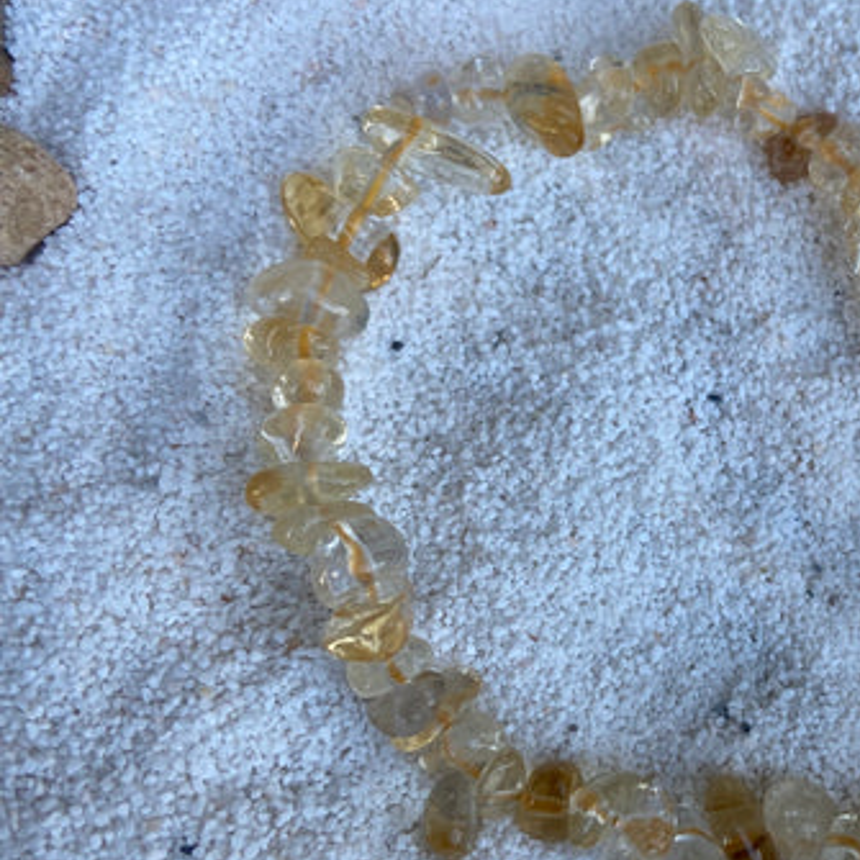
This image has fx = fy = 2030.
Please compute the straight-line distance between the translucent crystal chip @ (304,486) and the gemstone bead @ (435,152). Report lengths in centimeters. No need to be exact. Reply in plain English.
The Euclidean distance from the translucent crystal chip @ (304,486) to the gemstone bead @ (435,152) measures 3 centimetres.
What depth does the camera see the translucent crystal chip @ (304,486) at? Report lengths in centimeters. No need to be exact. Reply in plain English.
The depth at the translucent crystal chip @ (304,486) is 14 centimetres.
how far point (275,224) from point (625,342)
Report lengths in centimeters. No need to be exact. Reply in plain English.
A straight line from point (275,224) to point (625,342) would be 3 centimetres long.
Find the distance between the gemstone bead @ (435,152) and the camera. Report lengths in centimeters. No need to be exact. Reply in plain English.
The range from the camera to the gemstone bead @ (435,152) is 15 centimetres.
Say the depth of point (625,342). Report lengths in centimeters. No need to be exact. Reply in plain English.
The range from the camera to point (625,342) is 16 centimetres.
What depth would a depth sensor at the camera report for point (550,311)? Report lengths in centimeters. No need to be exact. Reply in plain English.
Along the camera's viewing axis, point (550,311) is 16 centimetres out.
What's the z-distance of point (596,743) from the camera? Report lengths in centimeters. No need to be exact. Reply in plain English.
Point (596,743) sits 15 centimetres from the camera.
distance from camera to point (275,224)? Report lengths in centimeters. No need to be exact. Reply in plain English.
The camera is separated from point (275,224) by 16 centimetres.
